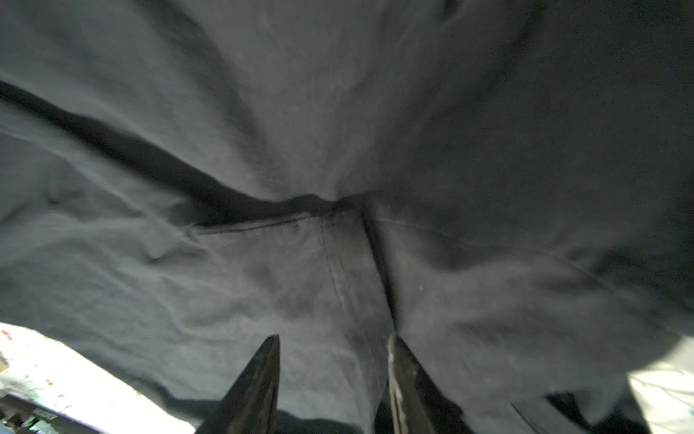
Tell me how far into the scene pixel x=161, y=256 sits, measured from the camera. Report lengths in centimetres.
17 centimetres

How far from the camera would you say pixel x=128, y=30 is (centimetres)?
12 centimetres

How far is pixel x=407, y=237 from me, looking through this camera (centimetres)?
13 centimetres

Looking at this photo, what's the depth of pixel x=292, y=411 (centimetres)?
20 centimetres

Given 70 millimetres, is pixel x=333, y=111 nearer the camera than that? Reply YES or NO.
NO

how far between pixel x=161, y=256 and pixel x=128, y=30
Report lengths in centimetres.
12 centimetres

